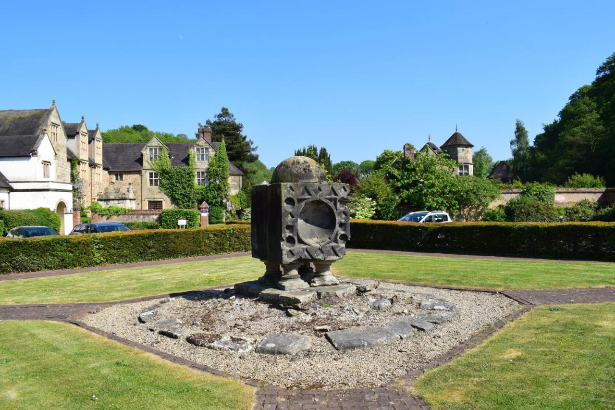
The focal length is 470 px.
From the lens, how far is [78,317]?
34.6 ft

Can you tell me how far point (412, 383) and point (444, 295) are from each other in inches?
239

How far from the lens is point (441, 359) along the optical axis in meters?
7.21

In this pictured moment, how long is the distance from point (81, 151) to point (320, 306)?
4285 centimetres

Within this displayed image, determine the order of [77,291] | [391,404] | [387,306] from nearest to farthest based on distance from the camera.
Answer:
[391,404]
[387,306]
[77,291]

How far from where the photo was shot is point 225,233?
956 inches

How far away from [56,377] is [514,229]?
19.6 m

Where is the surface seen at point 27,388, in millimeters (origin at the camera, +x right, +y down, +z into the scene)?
(-3749, 2459, 6254)

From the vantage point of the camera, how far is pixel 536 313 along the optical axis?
32.2 ft

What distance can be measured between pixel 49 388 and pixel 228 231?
59.8 feet

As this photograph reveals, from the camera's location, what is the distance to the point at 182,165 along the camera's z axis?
51906mm

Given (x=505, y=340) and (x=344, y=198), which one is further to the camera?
(x=344, y=198)

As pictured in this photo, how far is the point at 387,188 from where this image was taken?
37062 mm

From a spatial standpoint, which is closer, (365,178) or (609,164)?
(365,178)

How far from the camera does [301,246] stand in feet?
34.1

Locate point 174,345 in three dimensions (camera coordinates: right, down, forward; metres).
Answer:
(-2.33, 2.46, 8.17)

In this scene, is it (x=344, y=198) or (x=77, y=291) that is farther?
(x=77, y=291)

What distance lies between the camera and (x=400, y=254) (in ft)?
71.7

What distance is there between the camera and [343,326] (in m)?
8.77

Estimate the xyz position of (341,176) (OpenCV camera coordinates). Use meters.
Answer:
(4.00, -3.35, 55.12)

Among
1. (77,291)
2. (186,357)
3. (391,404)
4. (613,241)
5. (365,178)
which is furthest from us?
(365,178)

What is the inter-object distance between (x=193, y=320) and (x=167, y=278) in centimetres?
707

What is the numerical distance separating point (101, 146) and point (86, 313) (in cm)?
4486
